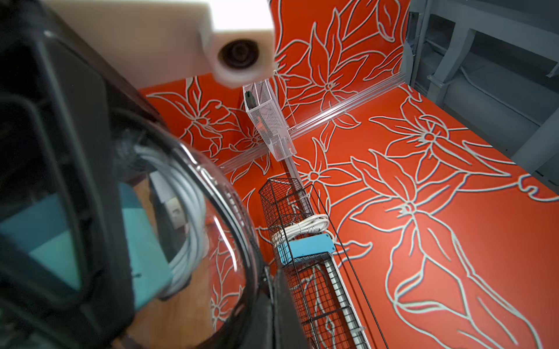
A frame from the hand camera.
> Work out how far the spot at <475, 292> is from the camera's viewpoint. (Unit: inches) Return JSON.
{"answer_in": 17.0}
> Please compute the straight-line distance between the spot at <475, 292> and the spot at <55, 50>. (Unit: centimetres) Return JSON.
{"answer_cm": 69.8}
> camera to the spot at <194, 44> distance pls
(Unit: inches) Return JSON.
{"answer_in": 3.6}
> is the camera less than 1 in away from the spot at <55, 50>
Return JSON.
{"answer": false}
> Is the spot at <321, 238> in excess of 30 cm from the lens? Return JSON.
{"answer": true}
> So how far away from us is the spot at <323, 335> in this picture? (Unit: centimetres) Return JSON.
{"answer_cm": 49.4}
